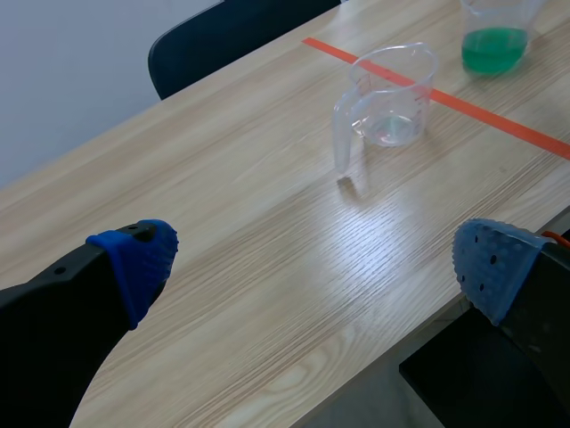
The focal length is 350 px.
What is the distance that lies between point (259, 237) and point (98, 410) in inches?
8.45

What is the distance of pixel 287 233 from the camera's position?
0.38 m

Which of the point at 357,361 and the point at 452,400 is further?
the point at 452,400

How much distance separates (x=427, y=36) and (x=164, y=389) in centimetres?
61.3

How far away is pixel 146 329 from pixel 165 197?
18.6 cm

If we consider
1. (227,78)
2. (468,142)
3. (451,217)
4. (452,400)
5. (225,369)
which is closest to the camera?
(225,369)

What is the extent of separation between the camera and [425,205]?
0.35 metres

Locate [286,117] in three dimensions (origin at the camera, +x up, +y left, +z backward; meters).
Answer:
(0.153, 0.002, -0.514)

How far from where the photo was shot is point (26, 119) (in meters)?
0.67

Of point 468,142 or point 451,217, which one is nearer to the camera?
point 451,217

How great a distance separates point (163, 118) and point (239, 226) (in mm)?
317

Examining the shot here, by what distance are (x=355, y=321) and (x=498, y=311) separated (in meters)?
0.21

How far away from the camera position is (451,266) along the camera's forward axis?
0.30m

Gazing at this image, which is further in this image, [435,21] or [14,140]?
[14,140]

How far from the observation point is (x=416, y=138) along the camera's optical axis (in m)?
0.41

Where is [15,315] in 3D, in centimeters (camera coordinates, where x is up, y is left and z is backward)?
(-1.7, 4.9, -6.2)

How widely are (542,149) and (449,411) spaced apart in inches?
13.20

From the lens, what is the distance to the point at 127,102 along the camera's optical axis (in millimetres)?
960

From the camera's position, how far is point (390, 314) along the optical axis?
29.2 cm

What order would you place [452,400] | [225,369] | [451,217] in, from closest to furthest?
[225,369], [451,217], [452,400]

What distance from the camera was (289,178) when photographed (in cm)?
42.8

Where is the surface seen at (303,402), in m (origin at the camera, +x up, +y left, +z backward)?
(-0.138, -0.012, -0.266)

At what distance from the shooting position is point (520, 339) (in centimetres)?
8.4
